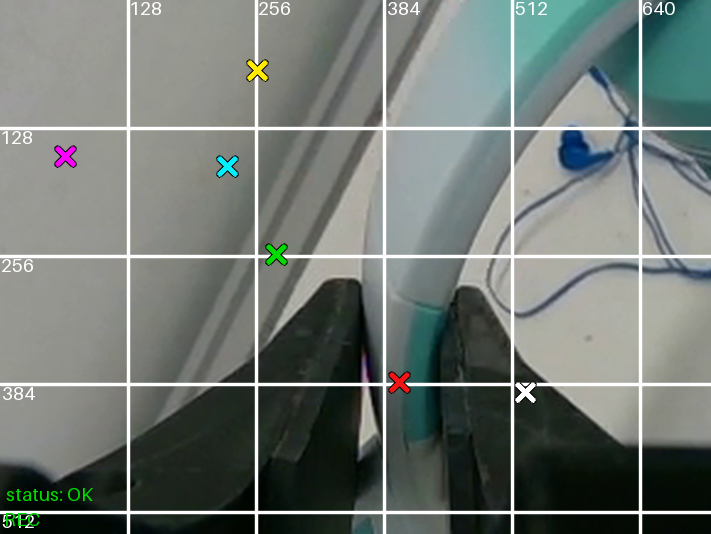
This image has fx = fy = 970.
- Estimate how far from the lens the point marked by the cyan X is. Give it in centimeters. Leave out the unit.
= 59.0
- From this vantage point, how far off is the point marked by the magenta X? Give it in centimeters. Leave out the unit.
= 50.4
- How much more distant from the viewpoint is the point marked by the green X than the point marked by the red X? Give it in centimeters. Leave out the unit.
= 47.5
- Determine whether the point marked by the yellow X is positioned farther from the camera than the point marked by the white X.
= Yes.
